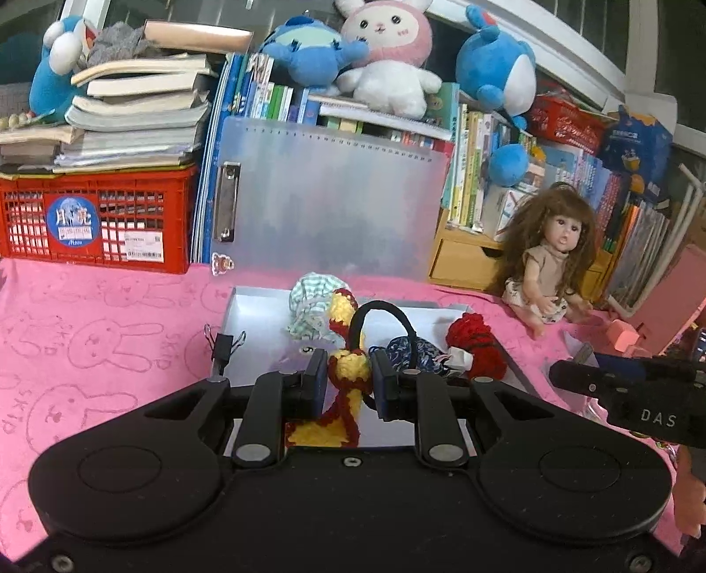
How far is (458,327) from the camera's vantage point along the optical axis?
1.177 ft

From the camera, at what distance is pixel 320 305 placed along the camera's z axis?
325mm

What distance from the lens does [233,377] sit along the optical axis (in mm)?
263

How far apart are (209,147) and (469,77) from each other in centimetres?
43.9

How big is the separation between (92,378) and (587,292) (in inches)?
35.61

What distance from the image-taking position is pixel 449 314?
0.42 meters

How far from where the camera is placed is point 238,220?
396 millimetres

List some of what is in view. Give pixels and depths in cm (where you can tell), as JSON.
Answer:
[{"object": "black binder clip", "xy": [224, 346], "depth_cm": 26.0}, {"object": "red crate", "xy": [95, 222], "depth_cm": 35.1}, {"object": "white tray", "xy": [260, 308], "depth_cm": 35.5}, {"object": "red-and-yellow crochet hair tie", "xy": [349, 370]}]

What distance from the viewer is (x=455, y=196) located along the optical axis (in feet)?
1.83

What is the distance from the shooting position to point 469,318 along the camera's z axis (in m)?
0.36

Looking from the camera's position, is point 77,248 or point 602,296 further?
point 602,296

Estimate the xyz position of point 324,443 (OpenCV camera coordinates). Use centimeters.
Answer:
(-1.1, 6.9, 12.5)

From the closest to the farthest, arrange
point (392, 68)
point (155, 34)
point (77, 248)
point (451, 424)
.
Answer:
point (451, 424) < point (155, 34) < point (77, 248) < point (392, 68)

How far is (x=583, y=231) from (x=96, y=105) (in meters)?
0.74

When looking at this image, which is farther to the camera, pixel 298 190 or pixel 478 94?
pixel 478 94

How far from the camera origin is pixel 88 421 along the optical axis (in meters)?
0.18

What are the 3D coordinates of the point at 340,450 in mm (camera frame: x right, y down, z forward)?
(-2, 36, 62)

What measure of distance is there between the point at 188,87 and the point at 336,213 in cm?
25.8
